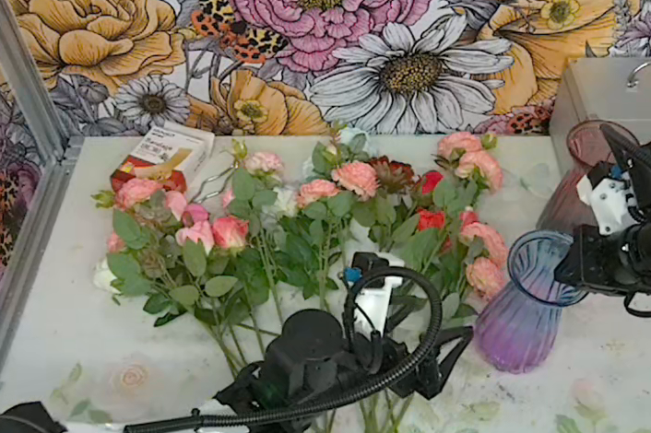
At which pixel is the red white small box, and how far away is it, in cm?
(171, 153), 116.7 cm
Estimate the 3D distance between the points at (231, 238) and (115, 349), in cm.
22.4
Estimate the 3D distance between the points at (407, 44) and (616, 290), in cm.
55.5
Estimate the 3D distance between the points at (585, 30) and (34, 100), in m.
0.92
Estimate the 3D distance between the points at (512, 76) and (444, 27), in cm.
15.8
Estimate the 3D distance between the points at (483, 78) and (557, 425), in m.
0.57
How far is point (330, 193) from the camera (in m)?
1.07
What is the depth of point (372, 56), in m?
1.15
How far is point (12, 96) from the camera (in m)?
1.14
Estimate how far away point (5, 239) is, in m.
1.12
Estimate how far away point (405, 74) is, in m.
1.18
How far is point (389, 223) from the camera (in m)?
1.07
